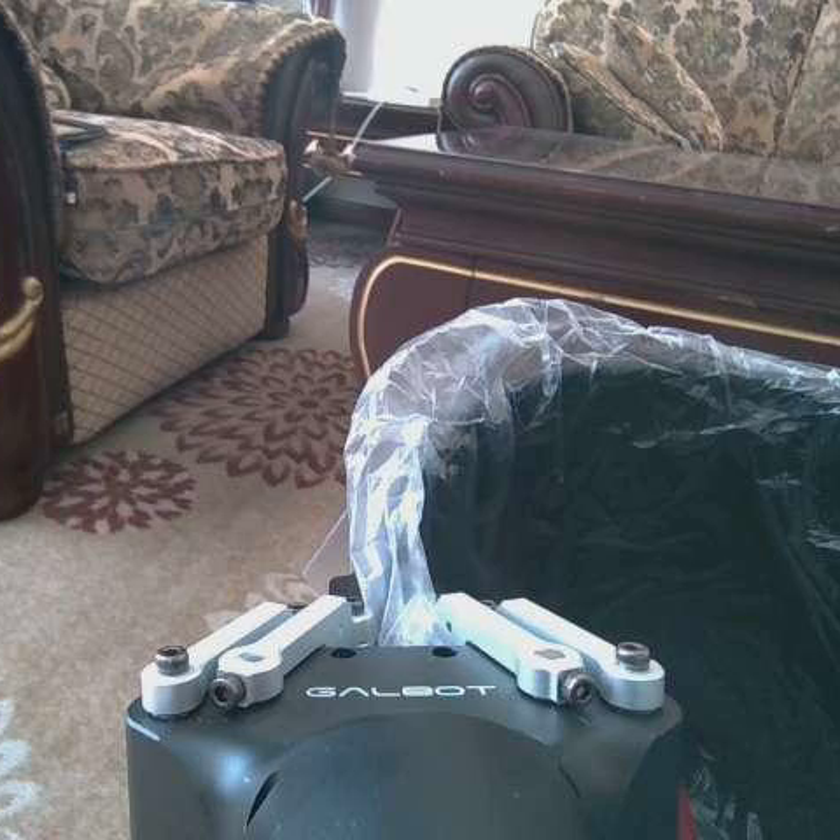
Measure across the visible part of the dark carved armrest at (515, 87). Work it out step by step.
Physical size ≈ 29.7 cm
Edges: (445, 86), (566, 89)
Size in the image = √((566 − 445)² + (89 − 86)²) = 121 px
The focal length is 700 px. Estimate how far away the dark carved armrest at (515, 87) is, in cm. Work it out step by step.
Depth = focal length × physical size ÷ size in the image = 700 × 29.7 ÷ 121 = 171.8 cm
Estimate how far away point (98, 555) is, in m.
0.89
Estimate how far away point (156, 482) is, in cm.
105.2
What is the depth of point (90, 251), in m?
0.91
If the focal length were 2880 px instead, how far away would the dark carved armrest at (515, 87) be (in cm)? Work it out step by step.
Depth = focal length × physical size ÷ size in the image = 2880 × 29.7 ÷ 121 = 706.9 cm
